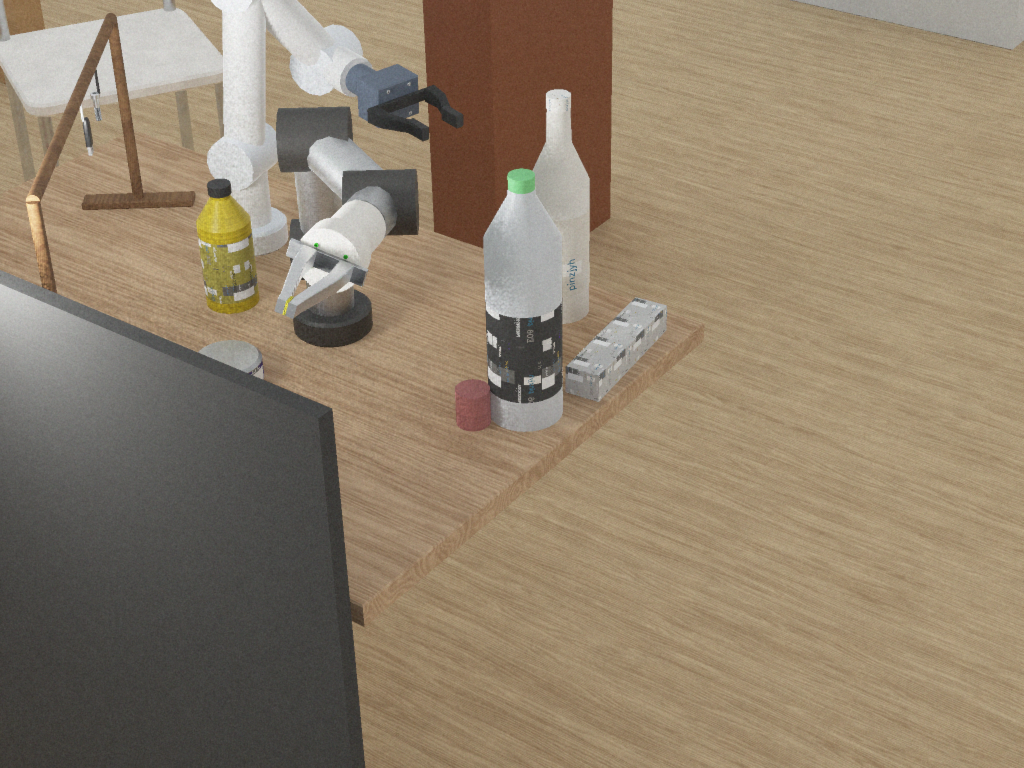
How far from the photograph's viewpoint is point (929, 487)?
323.7cm

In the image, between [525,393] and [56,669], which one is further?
[56,669]

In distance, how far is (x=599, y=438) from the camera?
3.389 meters

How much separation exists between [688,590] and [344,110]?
1251 millimetres

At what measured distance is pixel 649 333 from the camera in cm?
219.4

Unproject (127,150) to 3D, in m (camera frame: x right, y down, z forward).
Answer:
(-0.547, -0.332, 2.512)

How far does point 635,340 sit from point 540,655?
878 millimetres

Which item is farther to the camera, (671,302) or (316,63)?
(671,302)

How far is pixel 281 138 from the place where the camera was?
2062 millimetres

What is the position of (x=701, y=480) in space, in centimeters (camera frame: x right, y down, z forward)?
(35.1, 17.9, 326.9)

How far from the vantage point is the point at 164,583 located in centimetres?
192.5

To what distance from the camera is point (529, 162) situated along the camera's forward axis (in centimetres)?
377.2

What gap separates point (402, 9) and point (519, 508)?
2.495 m

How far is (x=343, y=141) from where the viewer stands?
206.0 cm

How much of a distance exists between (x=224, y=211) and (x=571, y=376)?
499 mm

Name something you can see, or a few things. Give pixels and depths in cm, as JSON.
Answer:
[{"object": "cylinder", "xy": [473, 405], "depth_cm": 204.4}]

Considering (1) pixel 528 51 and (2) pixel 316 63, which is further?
(1) pixel 528 51

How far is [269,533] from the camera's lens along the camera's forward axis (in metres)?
1.758
